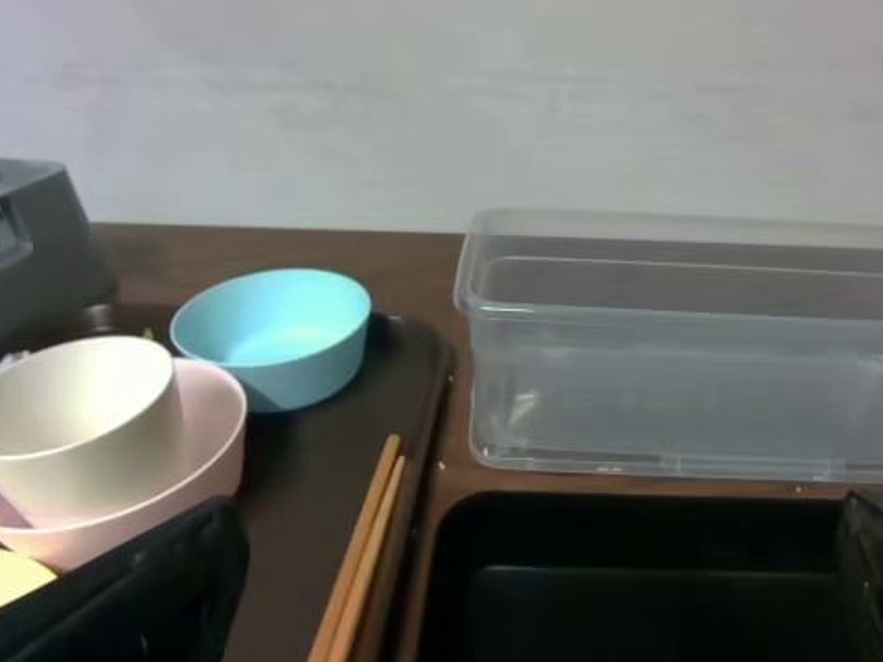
- Is the claim 'the small white cup at pixel (x=65, y=429) is not on the right side of the photo' correct?
- yes
- If a printed copy of the photo were rotated by 180 degrees once, where would the pinkish-white bowl at pixel (x=61, y=545) be, right or left?
- right
